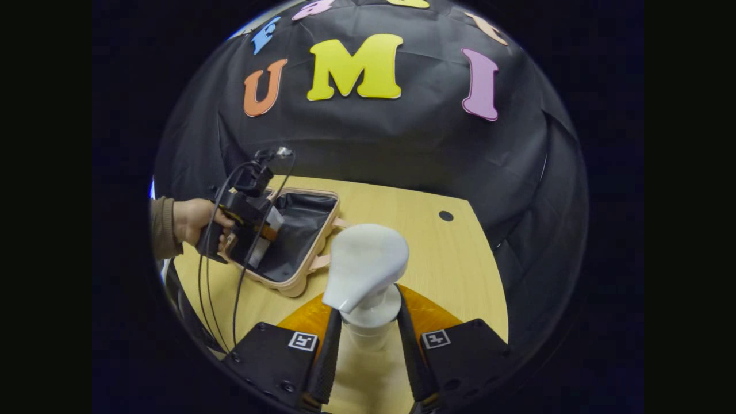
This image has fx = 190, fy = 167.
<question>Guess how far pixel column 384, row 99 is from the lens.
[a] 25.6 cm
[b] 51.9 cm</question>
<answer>[b]</answer>
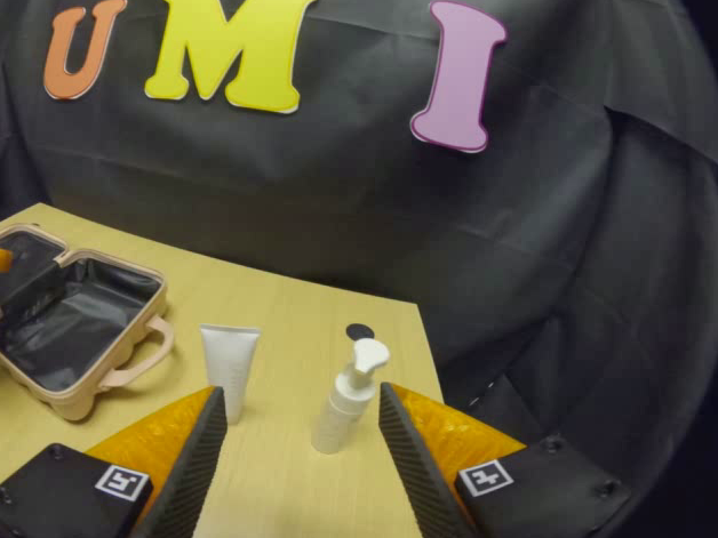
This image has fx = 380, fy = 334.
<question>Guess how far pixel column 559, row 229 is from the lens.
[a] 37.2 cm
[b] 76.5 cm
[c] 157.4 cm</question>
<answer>[b]</answer>
